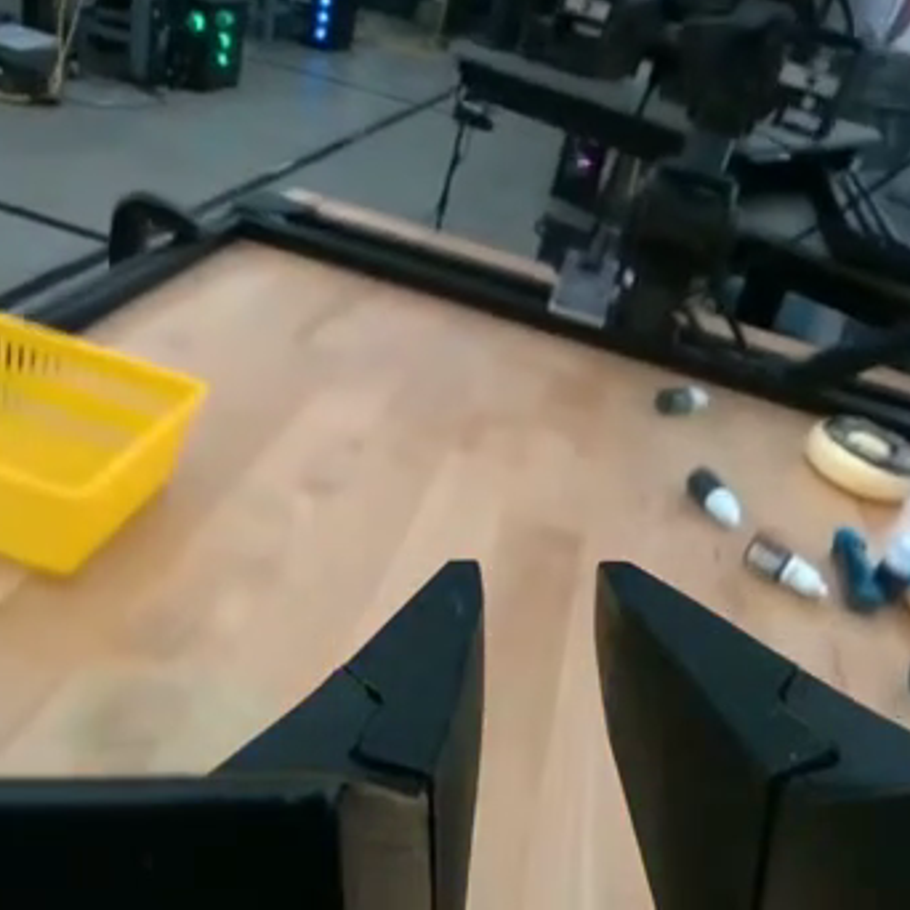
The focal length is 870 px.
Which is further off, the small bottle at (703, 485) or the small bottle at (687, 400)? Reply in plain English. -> The small bottle at (687, 400) is more distant.
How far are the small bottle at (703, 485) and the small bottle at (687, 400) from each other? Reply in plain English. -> roughly 4.9 inches
